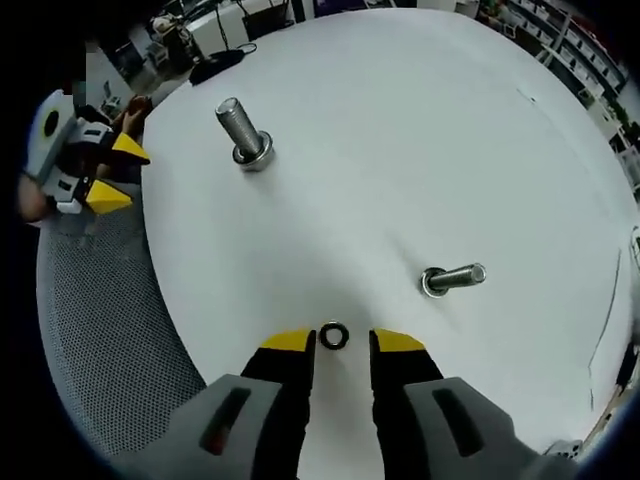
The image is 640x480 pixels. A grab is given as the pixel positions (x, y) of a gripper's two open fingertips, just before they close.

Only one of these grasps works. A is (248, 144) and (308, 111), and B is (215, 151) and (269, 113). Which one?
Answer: B

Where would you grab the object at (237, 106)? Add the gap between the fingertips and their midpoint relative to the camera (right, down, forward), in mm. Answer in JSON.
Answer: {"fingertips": [[217, 151], [270, 116]], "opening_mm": 49, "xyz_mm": [-68, -81, 137]}

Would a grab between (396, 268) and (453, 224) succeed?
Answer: No

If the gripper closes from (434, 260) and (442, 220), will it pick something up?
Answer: No

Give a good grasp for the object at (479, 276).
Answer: [[447, 251], [455, 306]]

